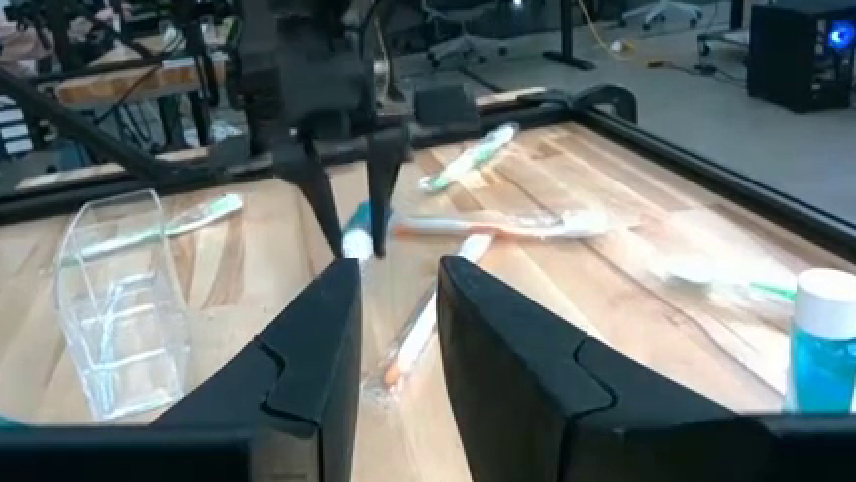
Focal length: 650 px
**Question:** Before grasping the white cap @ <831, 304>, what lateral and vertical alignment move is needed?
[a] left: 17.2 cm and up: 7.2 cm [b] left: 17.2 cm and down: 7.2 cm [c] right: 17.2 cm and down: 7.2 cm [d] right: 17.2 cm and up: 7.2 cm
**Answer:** c

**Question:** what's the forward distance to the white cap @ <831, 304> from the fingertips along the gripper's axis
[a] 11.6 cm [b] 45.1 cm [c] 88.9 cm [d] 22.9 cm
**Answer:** a

